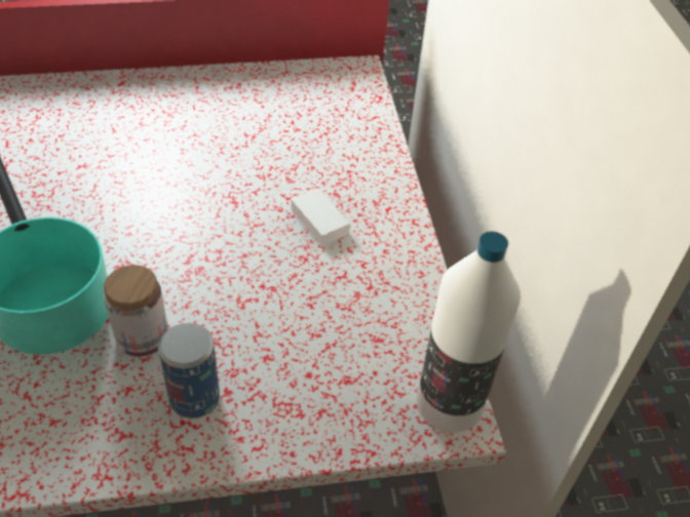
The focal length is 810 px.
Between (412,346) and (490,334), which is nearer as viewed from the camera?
(490,334)

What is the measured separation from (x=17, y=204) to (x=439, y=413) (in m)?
0.65

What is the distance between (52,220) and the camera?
1.13 m

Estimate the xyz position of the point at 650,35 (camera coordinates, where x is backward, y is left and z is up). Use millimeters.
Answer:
(-779, -292, 213)

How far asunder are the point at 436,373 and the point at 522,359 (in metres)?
0.28

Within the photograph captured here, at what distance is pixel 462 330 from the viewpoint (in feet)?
2.90

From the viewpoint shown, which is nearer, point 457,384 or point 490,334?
point 490,334

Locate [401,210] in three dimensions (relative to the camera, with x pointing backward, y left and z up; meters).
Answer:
(-1.304, -0.092, 0.077)

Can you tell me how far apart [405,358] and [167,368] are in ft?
1.09

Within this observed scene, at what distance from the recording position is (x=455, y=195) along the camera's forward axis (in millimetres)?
1474

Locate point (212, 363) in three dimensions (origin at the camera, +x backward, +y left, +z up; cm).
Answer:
(-97.3, 16.0, -12.7)

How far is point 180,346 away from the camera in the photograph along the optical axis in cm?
95.8

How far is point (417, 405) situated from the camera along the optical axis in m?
1.06

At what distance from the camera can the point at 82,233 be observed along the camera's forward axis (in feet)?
3.70

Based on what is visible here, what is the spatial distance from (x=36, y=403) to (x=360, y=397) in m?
0.42

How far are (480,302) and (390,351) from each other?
0.28m

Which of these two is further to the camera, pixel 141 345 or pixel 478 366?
pixel 141 345

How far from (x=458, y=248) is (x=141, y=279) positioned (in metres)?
0.65

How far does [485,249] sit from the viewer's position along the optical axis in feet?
2.72

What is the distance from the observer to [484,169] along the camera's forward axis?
1301 millimetres

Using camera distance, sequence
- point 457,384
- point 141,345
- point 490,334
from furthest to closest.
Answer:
1. point 141,345
2. point 457,384
3. point 490,334

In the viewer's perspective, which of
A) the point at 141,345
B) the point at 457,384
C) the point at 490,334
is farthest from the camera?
the point at 141,345

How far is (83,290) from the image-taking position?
1.04 m
